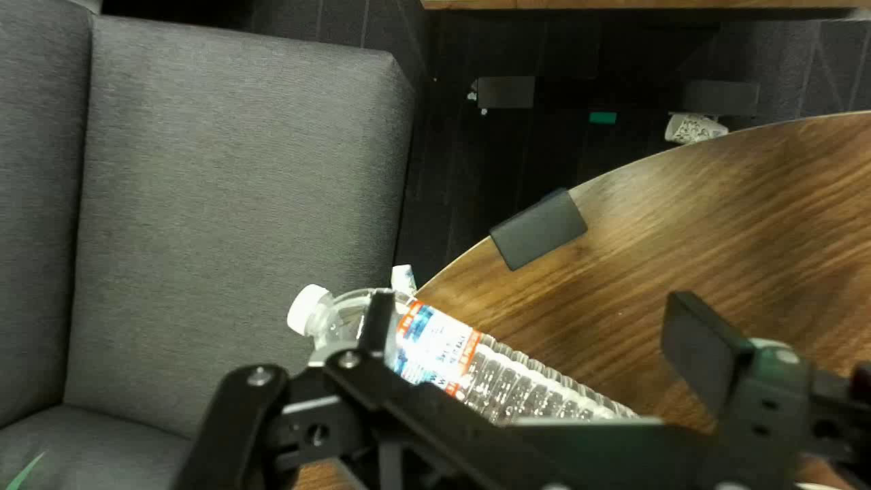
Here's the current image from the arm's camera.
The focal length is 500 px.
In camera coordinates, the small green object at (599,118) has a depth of 1.209 m.
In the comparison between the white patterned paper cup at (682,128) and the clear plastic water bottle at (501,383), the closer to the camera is the clear plastic water bottle.
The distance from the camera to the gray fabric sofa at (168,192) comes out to 1.041 m.
